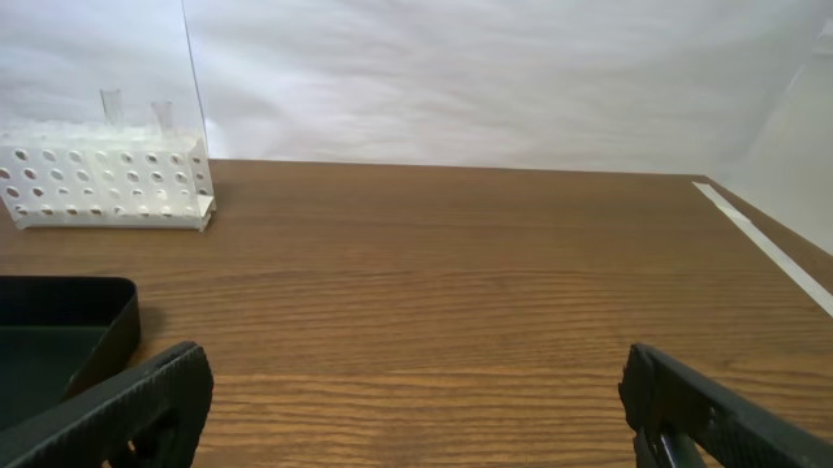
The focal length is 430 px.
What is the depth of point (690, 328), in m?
0.375
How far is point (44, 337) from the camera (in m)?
0.305
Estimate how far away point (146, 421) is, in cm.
7.6
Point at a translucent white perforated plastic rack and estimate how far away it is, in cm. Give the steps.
Location: (91, 176)
Edge pixels: (106, 227), (107, 127)
Size in pixels = √((107 - 106)² + (227 - 127)²) = 100 px
Actual size ≈ 10.0 cm
Distance from the camera = focal length · actual size / size in pixels = 430 · 10.0 / 100 = 43.0 cm
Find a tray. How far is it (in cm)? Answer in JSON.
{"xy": [70, 333], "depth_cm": 31.0}
